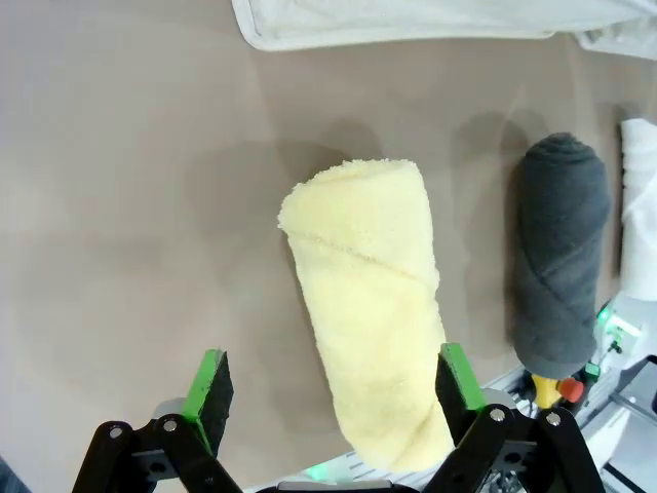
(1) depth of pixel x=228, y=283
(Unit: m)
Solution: 0.224 metres
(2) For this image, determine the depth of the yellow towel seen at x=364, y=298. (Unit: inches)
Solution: 7.3 inches
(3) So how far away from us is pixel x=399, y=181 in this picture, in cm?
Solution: 17.9 centimetres
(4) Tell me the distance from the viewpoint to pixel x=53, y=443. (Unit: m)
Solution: 0.202 metres
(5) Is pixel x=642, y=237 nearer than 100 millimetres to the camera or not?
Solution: nope
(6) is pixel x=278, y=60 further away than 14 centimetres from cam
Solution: yep
